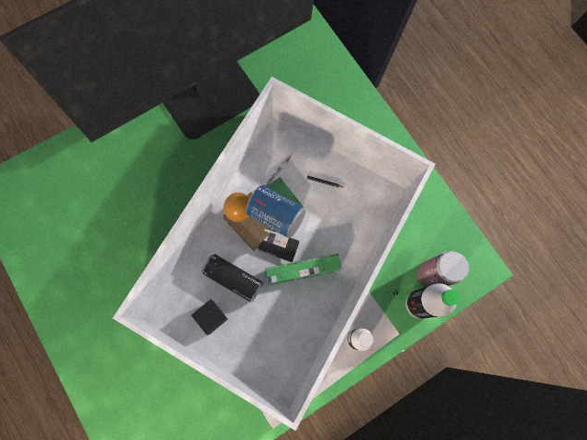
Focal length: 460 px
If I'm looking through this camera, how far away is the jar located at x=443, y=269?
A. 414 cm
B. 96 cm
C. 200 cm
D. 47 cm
B
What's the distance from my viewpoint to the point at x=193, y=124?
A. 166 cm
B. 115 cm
B
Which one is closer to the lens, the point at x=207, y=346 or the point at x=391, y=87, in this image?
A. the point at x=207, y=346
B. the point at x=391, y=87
A
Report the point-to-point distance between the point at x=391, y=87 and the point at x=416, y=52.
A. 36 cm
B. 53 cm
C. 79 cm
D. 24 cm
D
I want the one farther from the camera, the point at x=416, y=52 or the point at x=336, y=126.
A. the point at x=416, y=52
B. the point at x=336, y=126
A
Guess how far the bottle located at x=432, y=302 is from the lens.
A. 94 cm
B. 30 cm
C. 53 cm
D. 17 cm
A
